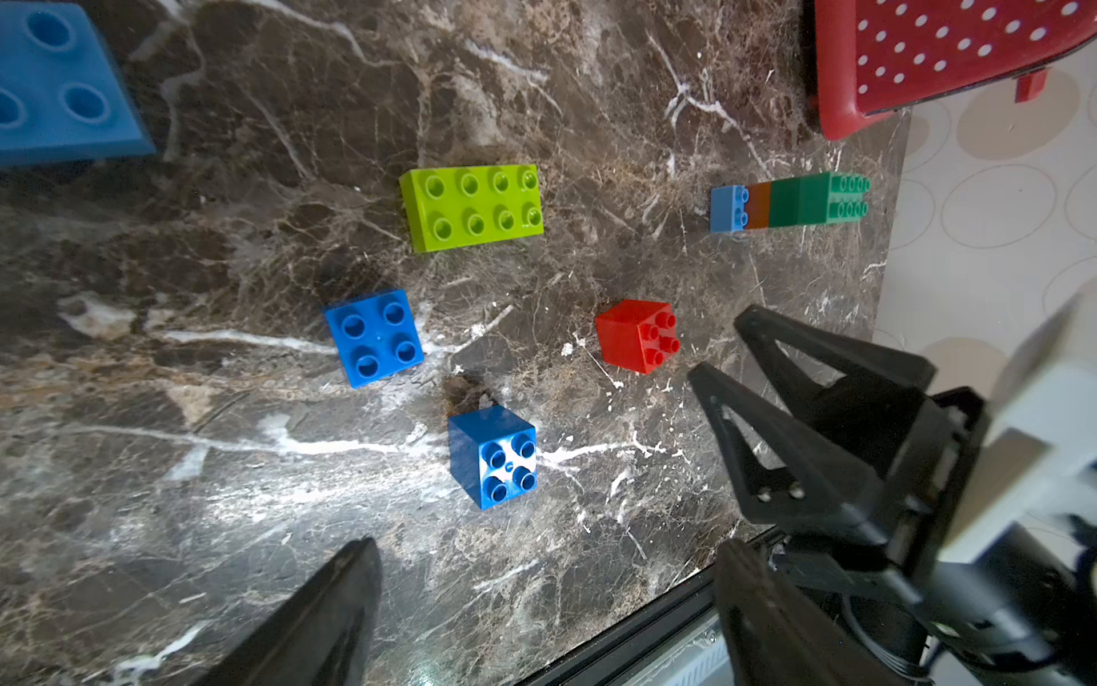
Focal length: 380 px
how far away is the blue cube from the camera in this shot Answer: ~175 millimeters
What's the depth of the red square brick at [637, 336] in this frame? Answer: ~235 millimeters
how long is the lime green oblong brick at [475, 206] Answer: ~66 millimeters
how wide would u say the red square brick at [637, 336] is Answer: ~49 millimeters
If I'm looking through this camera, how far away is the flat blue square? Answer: ~159 millimeters
